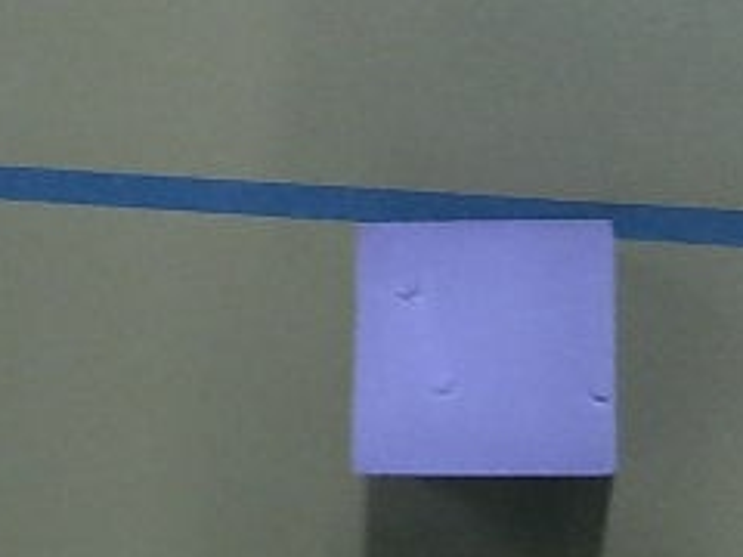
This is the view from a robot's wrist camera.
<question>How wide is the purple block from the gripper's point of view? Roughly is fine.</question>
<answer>roughly 6 centimeters</answer>
